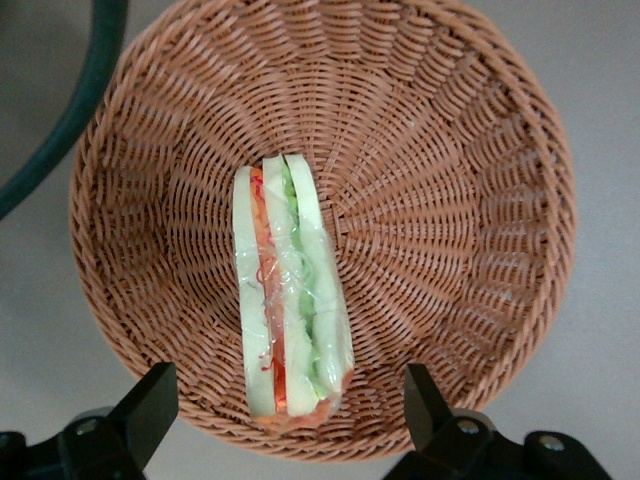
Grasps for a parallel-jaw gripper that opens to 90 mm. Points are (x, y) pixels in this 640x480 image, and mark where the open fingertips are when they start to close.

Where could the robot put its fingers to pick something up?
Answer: [[230, 321], [354, 296]]

